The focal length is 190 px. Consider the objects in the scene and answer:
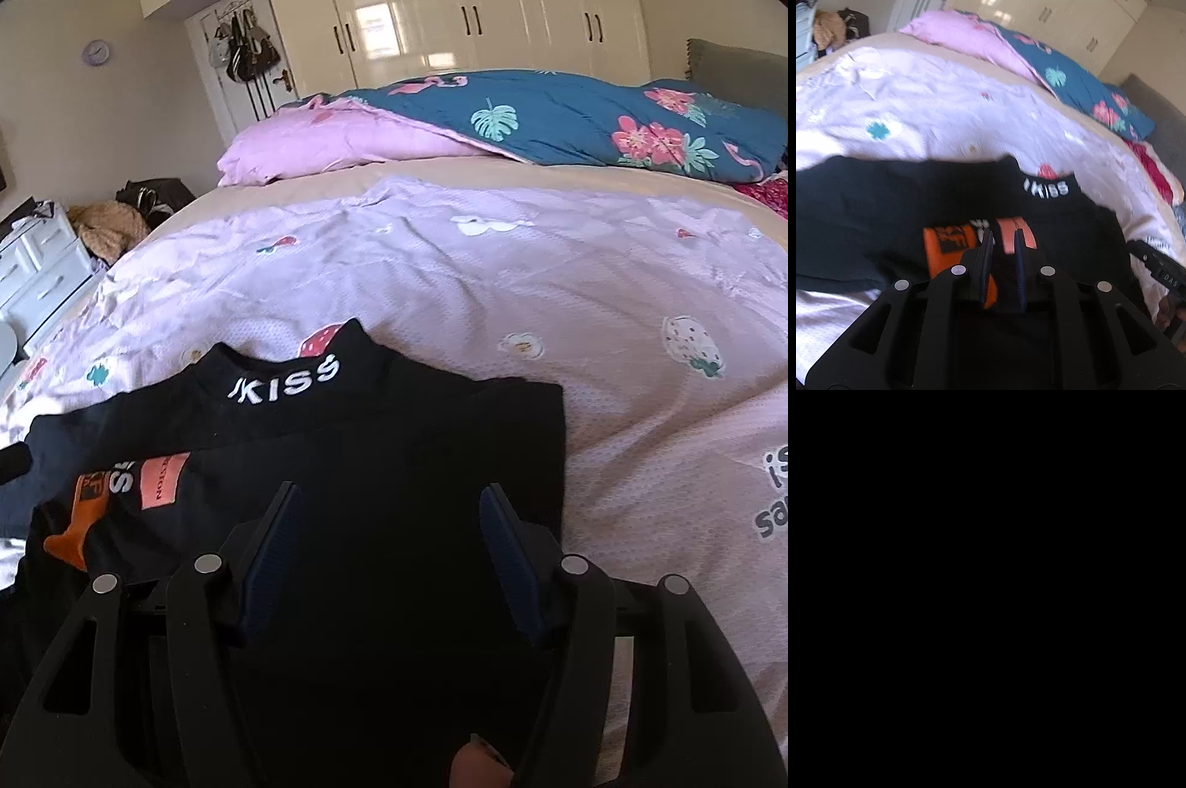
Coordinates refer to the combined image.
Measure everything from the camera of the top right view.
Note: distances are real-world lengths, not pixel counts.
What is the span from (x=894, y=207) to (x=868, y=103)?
9.10 inches

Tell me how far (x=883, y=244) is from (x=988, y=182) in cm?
15.5

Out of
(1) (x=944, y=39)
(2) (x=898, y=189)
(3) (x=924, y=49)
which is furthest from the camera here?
(1) (x=944, y=39)

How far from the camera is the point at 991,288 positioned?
0.544 ft

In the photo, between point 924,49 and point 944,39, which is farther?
point 944,39

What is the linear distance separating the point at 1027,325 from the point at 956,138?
0.929 feet

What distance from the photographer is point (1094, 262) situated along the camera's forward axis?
23.6cm

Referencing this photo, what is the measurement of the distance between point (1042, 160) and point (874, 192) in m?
0.31

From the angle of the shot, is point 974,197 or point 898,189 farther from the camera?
point 974,197

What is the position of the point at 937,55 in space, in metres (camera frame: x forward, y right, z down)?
(0.613, -0.244, -0.608)

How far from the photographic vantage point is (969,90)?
15.94 inches

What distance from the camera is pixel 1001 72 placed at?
736mm

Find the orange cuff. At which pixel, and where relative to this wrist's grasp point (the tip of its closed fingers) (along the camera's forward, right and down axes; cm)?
(946, 240), offset (4.6, -5.3, 1.3)

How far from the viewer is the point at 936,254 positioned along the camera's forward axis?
0.17 metres

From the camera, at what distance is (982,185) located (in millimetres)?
243

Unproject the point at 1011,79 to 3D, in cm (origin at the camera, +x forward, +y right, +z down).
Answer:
(71.1, 8.5, -52.1)

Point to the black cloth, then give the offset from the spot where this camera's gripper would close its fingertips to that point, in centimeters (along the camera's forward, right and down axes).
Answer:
[853,210], offset (1.4, -14.4, -1.6)

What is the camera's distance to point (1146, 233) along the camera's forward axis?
0.37 m

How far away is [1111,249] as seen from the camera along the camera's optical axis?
267mm
